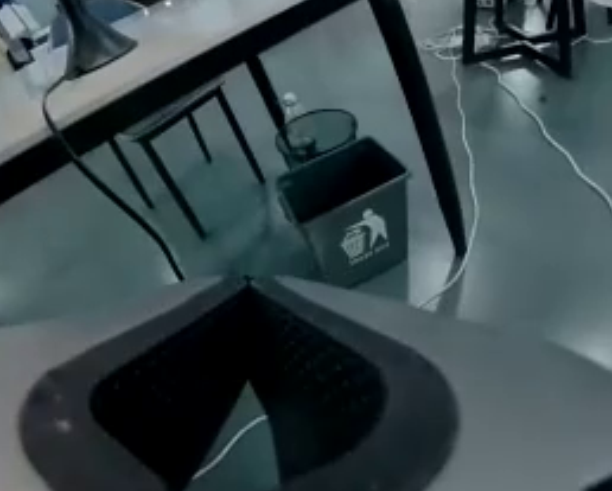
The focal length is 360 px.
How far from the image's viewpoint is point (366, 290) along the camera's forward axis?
912 millimetres

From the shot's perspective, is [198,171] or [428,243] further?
[198,171]

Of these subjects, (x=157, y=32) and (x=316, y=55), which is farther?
(x=316, y=55)

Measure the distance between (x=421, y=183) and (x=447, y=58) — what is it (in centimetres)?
88.4

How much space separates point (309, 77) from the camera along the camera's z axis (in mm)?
1799

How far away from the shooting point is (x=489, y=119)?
1175 mm

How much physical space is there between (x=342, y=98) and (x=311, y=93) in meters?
0.191

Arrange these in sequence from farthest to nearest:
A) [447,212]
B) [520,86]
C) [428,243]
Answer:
[520,86], [428,243], [447,212]

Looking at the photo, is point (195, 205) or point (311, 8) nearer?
point (311, 8)

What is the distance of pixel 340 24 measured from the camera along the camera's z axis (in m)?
2.256

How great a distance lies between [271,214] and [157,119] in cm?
46.8

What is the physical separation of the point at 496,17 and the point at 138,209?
1.953 metres

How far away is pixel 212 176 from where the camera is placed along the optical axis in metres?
1.390

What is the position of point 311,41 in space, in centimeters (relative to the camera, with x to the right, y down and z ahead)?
(7.7, -136.9, 218.5)

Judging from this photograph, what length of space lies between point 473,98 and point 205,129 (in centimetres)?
124.2

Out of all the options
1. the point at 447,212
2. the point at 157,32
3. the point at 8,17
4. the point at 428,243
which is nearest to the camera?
the point at 157,32

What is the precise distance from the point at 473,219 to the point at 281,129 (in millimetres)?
602

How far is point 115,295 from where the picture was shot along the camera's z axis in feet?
3.595

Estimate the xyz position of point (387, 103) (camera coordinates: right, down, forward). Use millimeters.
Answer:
(360, -572, 1425)

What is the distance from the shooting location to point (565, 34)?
41.64 inches

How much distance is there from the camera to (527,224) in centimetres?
89.2

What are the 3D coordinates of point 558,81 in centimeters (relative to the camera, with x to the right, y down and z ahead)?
(101.4, -53.9, 118.5)

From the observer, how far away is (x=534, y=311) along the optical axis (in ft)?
2.490
